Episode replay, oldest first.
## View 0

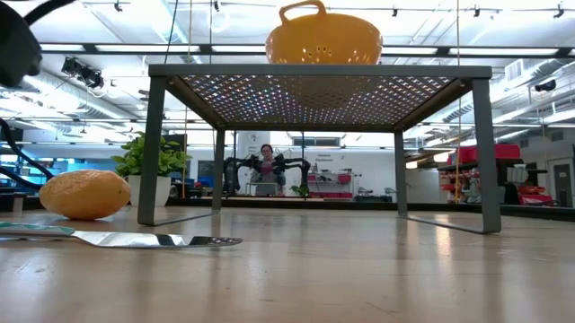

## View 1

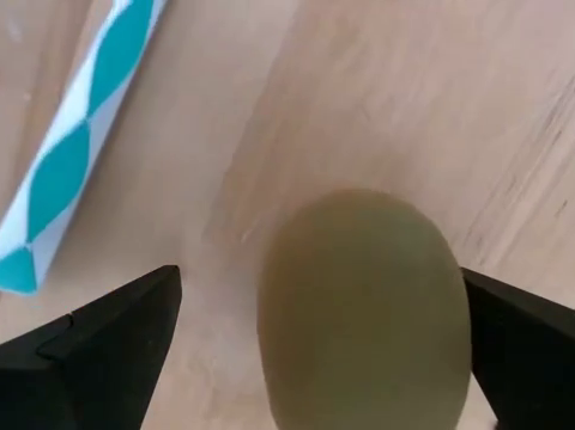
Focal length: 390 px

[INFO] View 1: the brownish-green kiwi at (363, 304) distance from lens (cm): 8.4
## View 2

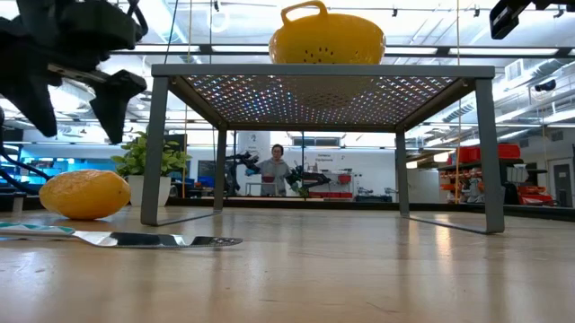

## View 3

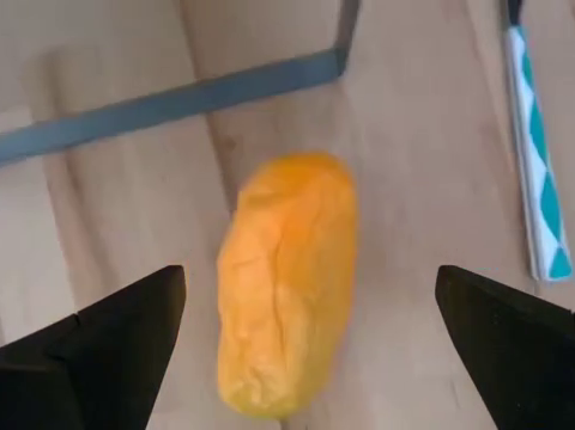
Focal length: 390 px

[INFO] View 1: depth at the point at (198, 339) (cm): 11.7
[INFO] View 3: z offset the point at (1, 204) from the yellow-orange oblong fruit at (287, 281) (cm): 6.4
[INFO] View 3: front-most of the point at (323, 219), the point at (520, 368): point at (520, 368)
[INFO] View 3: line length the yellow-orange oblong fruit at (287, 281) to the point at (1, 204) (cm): 17.0
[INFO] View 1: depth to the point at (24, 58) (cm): 9.1
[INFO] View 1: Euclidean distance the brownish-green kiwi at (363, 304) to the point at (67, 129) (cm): 7.9
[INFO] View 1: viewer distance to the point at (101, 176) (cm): 10.0
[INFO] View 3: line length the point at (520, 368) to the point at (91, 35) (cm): 23.3
